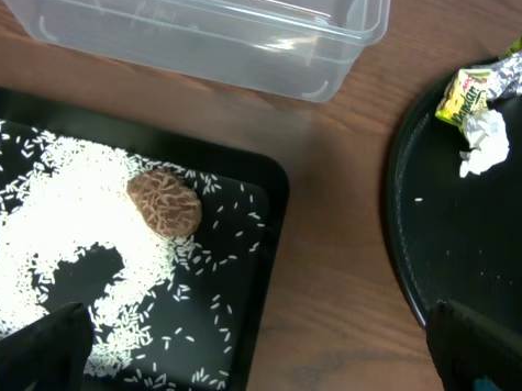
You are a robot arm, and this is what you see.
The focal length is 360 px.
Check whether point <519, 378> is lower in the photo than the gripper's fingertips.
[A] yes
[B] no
A
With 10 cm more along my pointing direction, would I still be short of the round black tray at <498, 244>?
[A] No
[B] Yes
B
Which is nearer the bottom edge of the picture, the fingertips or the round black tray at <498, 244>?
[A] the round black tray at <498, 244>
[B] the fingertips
B
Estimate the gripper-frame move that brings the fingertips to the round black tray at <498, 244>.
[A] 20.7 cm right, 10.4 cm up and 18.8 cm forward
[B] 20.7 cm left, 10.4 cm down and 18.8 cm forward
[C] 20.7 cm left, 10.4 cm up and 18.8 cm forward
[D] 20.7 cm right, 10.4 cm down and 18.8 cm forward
D
